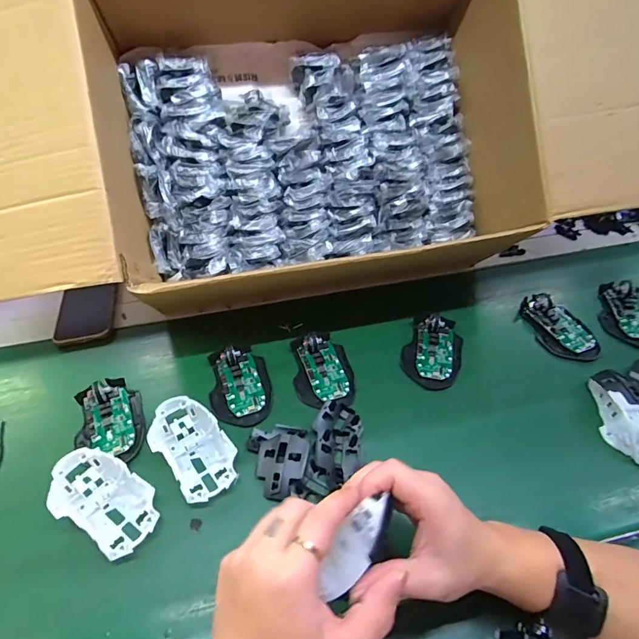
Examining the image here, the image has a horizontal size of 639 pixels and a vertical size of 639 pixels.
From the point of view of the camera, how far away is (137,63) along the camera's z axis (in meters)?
0.564

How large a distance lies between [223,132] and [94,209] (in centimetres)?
23.6

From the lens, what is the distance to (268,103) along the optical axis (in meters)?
0.610

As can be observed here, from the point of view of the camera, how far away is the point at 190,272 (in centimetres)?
59.7

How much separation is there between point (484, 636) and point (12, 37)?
71.7 cm

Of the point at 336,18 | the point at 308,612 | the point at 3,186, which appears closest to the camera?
the point at 308,612

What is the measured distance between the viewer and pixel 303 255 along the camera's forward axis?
621mm

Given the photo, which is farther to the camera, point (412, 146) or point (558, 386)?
point (412, 146)

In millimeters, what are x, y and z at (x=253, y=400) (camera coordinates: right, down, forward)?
(-79, 97, 506)

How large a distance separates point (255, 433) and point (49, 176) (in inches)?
13.82

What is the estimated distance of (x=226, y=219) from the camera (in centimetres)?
59.9

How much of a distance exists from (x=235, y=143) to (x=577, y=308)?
1.749ft

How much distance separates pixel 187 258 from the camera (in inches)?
23.32

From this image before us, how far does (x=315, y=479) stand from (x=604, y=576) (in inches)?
10.06

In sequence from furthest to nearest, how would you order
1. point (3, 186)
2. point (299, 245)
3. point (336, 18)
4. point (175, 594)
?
point (336, 18)
point (299, 245)
point (3, 186)
point (175, 594)

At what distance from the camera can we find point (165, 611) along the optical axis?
0.375 m

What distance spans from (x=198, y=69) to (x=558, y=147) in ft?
1.571

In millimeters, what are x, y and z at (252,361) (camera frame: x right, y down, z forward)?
(-86, 54, 546)

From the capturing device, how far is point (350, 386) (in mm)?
521

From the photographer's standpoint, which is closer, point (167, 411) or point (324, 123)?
point (167, 411)

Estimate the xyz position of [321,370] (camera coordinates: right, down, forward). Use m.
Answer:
(0.002, 0.064, 0.536)

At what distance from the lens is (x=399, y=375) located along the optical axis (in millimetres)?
545
